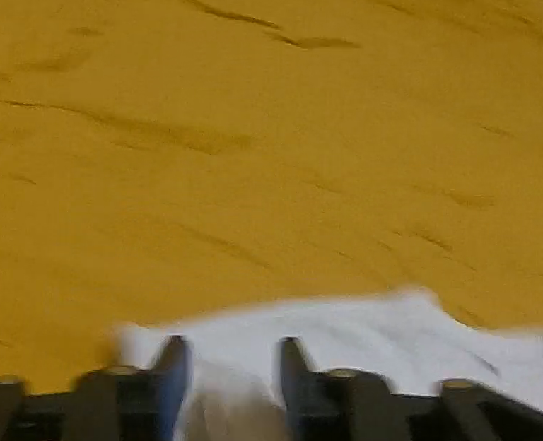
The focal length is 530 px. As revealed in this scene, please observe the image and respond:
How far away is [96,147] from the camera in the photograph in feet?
1.098

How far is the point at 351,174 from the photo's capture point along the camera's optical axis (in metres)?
0.445

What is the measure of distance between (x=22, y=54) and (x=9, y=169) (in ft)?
0.468

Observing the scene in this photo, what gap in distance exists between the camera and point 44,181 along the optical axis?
293 mm

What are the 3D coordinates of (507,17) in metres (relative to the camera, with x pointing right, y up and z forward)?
(0.580, 0.494, 1.137)

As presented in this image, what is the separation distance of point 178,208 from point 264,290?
74 millimetres

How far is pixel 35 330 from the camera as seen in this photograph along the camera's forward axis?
227mm

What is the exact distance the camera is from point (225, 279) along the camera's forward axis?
0.984 ft

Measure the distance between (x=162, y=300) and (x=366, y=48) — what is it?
0.578 m

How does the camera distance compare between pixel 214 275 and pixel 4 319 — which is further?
pixel 214 275

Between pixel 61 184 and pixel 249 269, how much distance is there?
123 millimetres

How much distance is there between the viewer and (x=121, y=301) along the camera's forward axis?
259 mm

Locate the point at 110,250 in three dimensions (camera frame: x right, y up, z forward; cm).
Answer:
(-8.7, -1.6, 27.9)

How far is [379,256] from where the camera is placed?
37.8 cm

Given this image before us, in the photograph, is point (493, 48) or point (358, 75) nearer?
point (358, 75)

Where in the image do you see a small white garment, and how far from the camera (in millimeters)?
(425, 345), 314 millimeters

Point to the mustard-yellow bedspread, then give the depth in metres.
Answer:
[158, 99], 0.410 metres

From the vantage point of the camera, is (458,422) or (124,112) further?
(124,112)

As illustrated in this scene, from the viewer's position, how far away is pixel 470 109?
2.408ft
